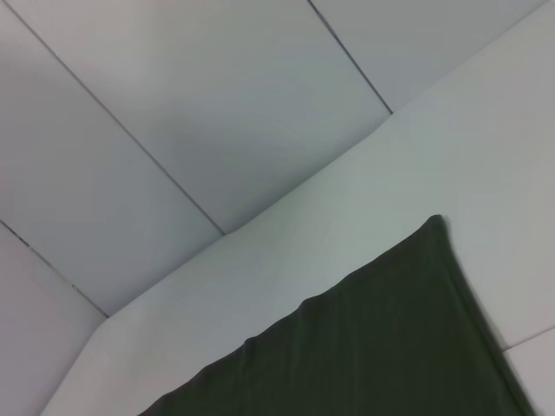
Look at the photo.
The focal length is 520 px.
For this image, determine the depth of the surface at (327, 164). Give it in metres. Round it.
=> That's 0.93m.
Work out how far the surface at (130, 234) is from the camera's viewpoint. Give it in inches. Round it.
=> Its depth is about 43in.
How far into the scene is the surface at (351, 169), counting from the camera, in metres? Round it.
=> It's 0.82m away.
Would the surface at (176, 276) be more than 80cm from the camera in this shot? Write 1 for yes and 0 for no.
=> 1
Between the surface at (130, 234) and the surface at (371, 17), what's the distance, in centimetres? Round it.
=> They're about 63cm apart.
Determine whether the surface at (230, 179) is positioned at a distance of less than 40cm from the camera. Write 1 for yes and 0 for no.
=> 0
